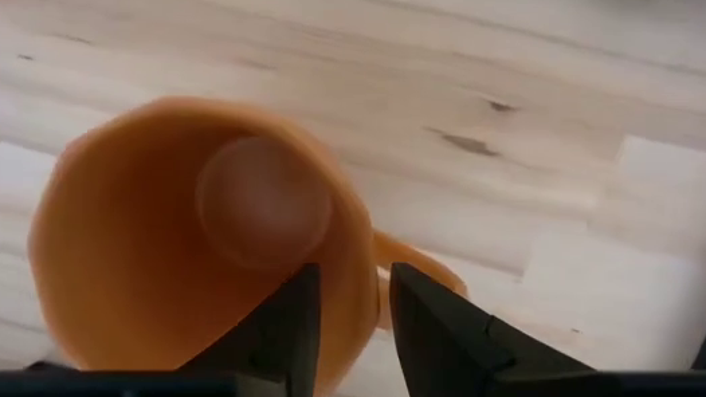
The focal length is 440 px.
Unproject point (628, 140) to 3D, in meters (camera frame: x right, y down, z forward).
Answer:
(0.120, -0.025, 0.197)

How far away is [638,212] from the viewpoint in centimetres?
20.3

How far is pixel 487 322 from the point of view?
0.248 ft

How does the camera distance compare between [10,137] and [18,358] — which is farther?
[18,358]

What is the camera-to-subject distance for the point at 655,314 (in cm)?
21.2

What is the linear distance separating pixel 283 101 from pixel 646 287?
18.8cm

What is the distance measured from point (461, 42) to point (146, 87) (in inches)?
5.52

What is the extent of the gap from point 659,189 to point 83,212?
0.747 ft

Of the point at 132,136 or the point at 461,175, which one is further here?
the point at 461,175

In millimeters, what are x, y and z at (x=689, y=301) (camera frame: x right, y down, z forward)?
(156, 48, 211)

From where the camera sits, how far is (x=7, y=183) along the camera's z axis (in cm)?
19.9

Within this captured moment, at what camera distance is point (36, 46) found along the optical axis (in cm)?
18.8

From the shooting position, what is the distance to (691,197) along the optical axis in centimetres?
20.2

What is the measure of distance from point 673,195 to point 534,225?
6.1 cm

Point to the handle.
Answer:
[432, 268]

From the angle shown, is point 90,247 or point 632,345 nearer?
point 90,247

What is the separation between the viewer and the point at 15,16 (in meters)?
0.18

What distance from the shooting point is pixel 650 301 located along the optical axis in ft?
0.69
